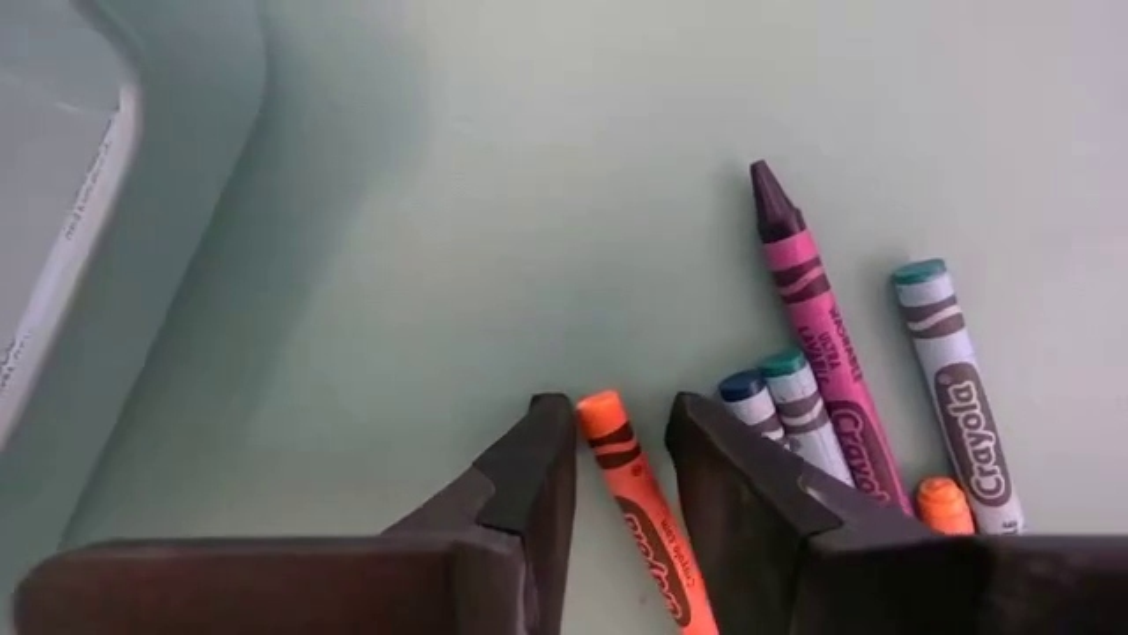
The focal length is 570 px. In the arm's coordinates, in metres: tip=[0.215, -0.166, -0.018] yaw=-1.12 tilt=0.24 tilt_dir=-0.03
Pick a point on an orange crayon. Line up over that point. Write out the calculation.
Orange crayon: at (653, 522)
Where the gripper would land: (622, 420)
Offset right in the picture: about 0.004 m
Offset up in the picture: about -0.016 m
Picture right, in the arm's axes = (cos(yaw), sin(yaw)) = (cos(-1.12), sin(-1.12)) = (0.436, -0.900)
Picture up, in the arm's axes = (-sin(yaw), cos(yaw)) = (0.900, 0.436)
Move = offset right * picture right + offset up * picture up = 0.004 * (0.436, -0.900) + (-0.016) * (0.900, 0.436) = (-0.013, -0.011) m
New position = tip + move = (0.215, -0.166) + (-0.013, -0.011) = (0.202, -0.177) m
Length of the move = sqrt((-0.013)^2 + (-0.011)^2) = 0.017 m
Lined up to begin with (within 0.02 m)? 0.017 < 0.02, so yes
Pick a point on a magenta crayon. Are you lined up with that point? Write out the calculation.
Magenta crayon: at (801, 279)
Where the gripper would land: (622, 420)
Offset right in the picture: about 0.028 m
Offset up in the picture: about 0.028 m
Picture right, in the arm's axes = (cos(yaw), sin(yaw)) = (cos(-1.12), sin(-1.12)) = (0.436, -0.900)
Picture up, in the arm's axes = (-sin(yaw), cos(yaw)) = (0.900, 0.436)
Move = offset right * picture right + offset up * picture up = 0.028 * (0.436, -0.900) + 0.028 * (0.900, 0.436) = (0.037, -0.013) m
New position = tip + move = (0.215, -0.166) + (0.037, -0.013) = (0.252, -0.179) m
Length of the move = sqrt(0.037^2 + (-0.013)^2) = 0.039 m
Lined up (within 0.02 m)? 0.039 >= 0.02, so no
